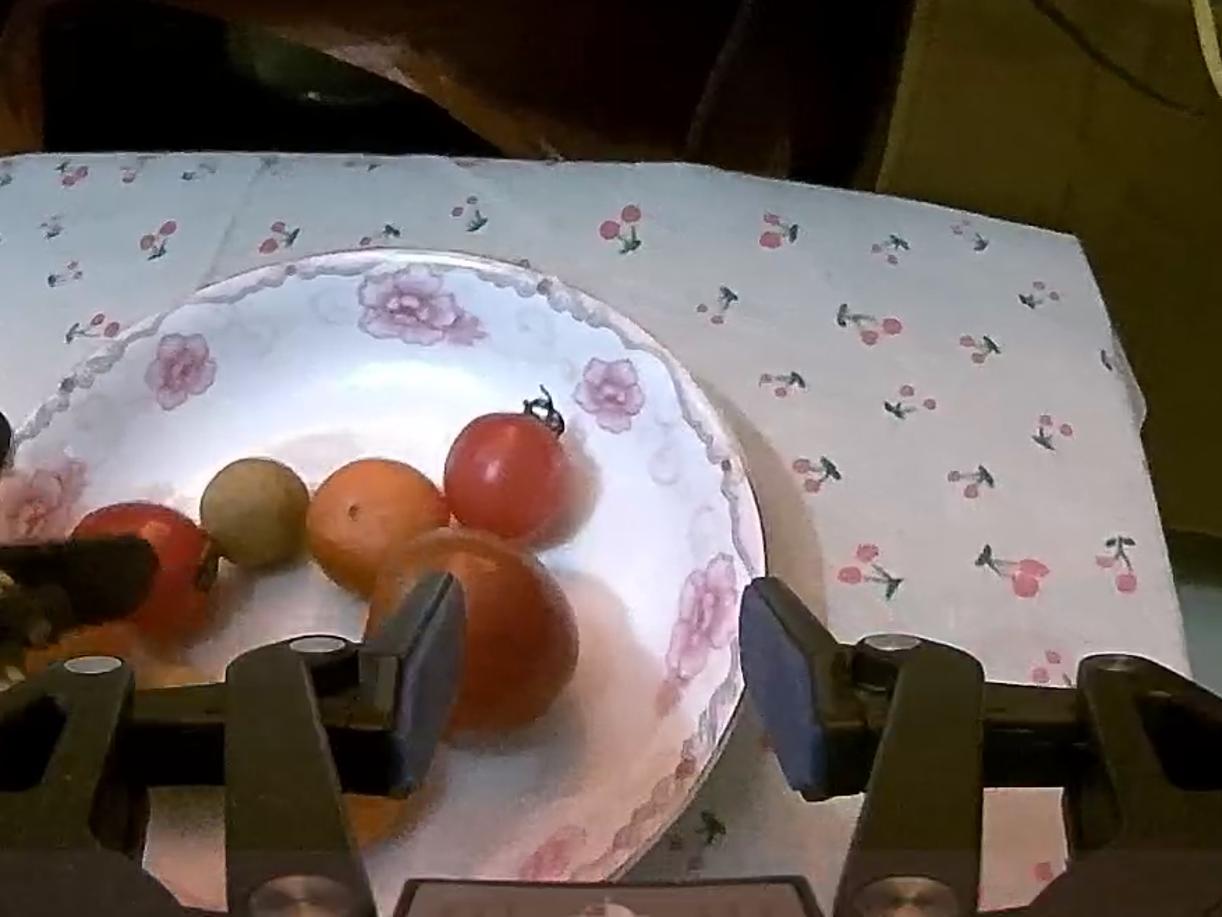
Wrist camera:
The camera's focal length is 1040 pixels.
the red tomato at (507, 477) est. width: 3 cm.
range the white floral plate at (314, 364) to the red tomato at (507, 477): 7 cm.
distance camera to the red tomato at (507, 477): 21 cm.
